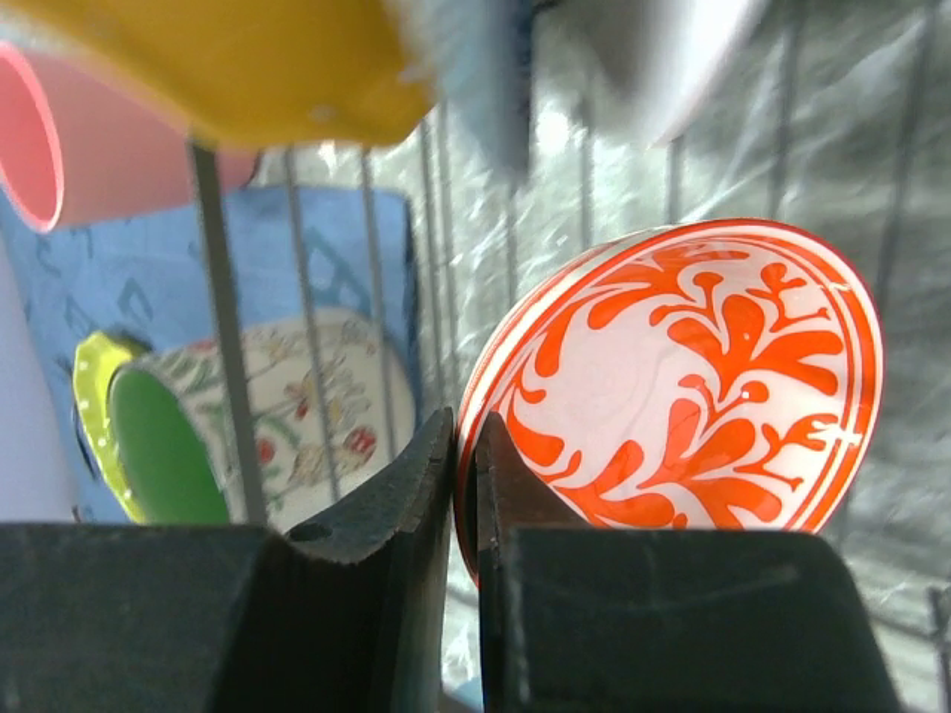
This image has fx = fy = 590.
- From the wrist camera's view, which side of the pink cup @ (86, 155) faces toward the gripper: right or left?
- right
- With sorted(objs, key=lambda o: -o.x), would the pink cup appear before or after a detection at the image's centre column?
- after
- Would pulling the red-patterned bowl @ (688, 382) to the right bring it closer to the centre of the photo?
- no
